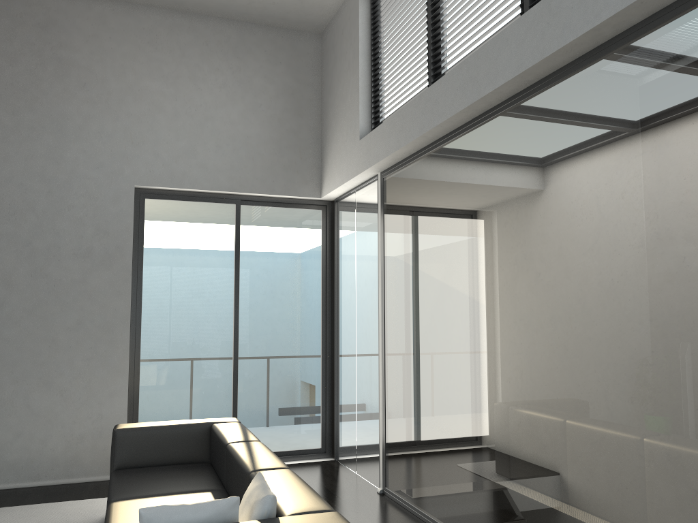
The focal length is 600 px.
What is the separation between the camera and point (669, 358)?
239 cm

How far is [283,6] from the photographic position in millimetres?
5951

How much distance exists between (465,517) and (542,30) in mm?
2864

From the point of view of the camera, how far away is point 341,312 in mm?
6126

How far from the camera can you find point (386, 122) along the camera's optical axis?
4764mm

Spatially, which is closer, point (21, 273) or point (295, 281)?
point (21, 273)

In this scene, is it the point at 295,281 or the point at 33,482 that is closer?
the point at 33,482

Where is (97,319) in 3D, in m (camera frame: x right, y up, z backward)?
(-2.29, -0.53, -5.52)

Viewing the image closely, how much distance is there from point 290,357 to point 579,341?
12.5 feet

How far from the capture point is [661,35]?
2480 millimetres

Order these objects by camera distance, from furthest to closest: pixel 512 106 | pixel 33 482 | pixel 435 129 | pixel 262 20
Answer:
pixel 262 20
pixel 33 482
pixel 435 129
pixel 512 106

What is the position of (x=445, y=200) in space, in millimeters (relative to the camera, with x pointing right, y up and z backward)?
(662, 419, -4150)

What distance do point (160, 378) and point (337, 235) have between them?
2249mm

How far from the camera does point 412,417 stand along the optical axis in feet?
14.8

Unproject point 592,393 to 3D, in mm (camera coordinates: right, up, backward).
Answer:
(1122, -607, -2783)

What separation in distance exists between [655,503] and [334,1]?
5086mm

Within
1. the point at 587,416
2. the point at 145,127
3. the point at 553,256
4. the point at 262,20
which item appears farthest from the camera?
the point at 262,20

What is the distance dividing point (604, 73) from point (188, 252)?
14.0 ft

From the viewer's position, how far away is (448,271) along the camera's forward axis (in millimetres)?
4086

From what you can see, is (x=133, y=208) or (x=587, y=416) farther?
(x=133, y=208)

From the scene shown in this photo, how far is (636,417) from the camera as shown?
2.54 m

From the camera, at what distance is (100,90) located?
5.71 m

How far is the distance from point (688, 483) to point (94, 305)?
4.87 metres
